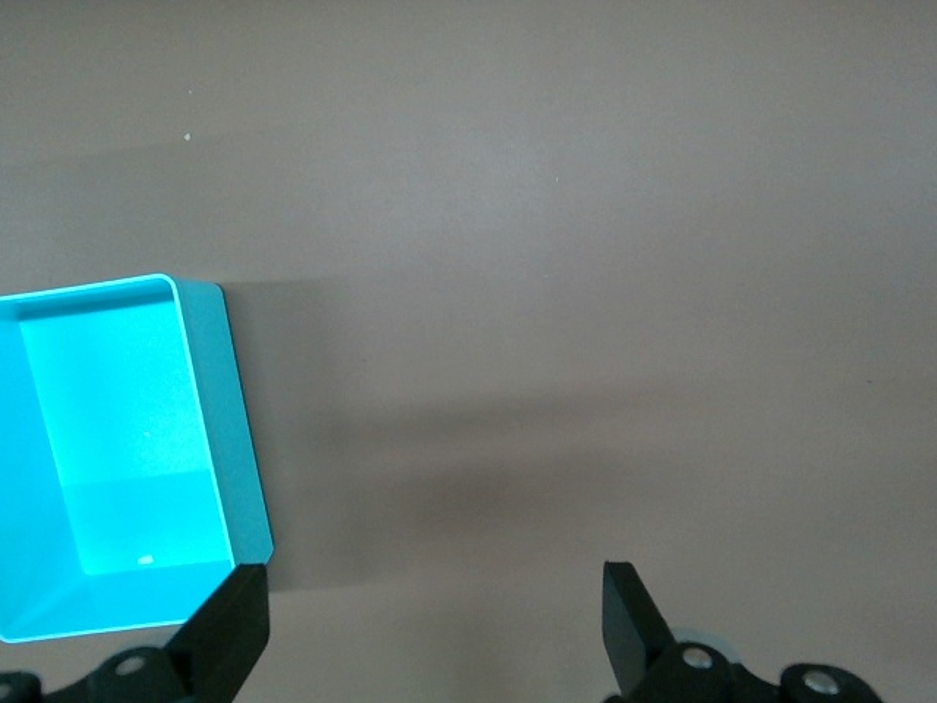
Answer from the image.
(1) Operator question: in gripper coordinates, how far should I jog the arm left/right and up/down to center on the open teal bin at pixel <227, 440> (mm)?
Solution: left by 226 mm; down by 50 mm
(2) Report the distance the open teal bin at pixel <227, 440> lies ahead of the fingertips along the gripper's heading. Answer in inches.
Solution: approximately 14.8 in
